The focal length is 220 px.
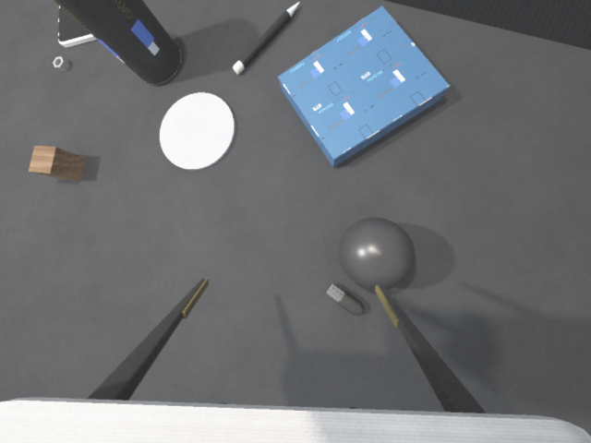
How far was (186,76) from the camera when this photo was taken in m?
0.291

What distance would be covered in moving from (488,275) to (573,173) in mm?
131

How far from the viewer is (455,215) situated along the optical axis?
224mm

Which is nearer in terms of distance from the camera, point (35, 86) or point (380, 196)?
point (380, 196)

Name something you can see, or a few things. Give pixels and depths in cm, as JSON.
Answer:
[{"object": "nut", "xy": [61, 64], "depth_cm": 31.5}, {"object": "plug", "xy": [345, 300], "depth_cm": 22.0}, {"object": "box", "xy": [361, 86], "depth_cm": 22.9}, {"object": "coaster", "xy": [197, 131], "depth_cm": 27.5}, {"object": "cube", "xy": [56, 163], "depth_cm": 27.1}, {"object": "can", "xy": [129, 35], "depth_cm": 23.0}]

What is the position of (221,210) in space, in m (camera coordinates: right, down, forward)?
(-0.091, -0.013, 0.263)

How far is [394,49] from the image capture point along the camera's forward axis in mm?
228

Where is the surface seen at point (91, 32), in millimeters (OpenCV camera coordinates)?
(-210, -195, 223)

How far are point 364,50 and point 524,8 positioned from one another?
4.244ft

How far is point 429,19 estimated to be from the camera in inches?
9.83

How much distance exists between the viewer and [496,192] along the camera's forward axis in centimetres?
22.1

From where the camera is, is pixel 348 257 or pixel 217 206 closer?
pixel 348 257

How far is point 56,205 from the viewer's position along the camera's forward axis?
30.0cm

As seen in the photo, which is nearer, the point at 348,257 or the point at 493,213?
the point at 348,257

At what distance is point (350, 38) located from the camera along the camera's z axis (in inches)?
9.31

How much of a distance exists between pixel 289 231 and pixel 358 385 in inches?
6.87

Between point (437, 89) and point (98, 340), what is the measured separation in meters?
0.482

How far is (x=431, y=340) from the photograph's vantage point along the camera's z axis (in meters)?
0.216
